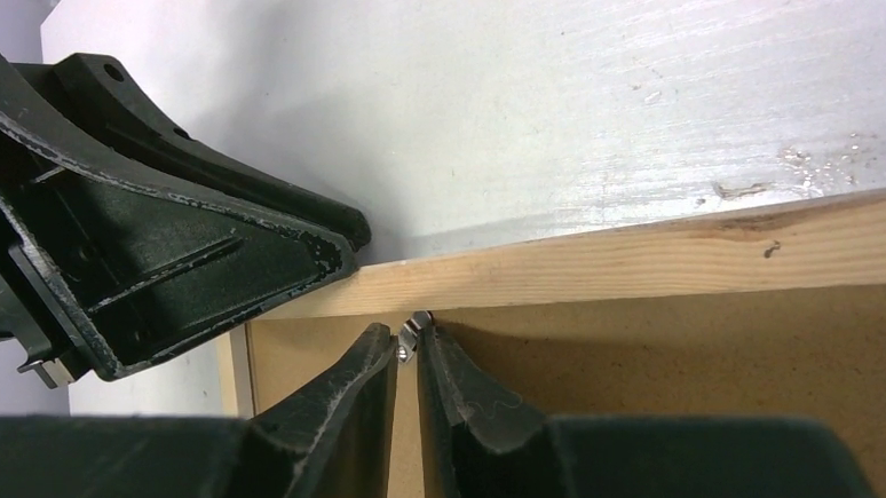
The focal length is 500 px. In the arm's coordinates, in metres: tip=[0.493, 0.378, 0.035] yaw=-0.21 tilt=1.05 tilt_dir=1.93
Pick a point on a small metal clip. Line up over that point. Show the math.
Small metal clip: at (413, 327)
Going straight down, the gripper lands at: (412, 333)
Offset right in the picture ≈ 0.001 m
Offset up in the picture ≈ 0.002 m
Picture right, in the arm's axes = (cos(yaw), sin(yaw)) = (cos(-0.21), sin(-0.21)) = (0.978, -0.208)
Picture up, in the arm's axes = (-sin(yaw), cos(yaw)) = (0.208, 0.978)
Move = offset right * picture right + offset up * picture up = 0.001 * (0.978, -0.208) + 0.002 * (0.208, 0.978) = (0.001, 0.002) m
Target = tip + move = (0.493, 0.378) + (0.001, 0.002) = (0.494, 0.380) m
Length of the move = sqrt(0.001^2 + 0.002^2) = 0.002 m
Lined up before the move (within 0.02 m)? 0.002 < 0.02, so yes
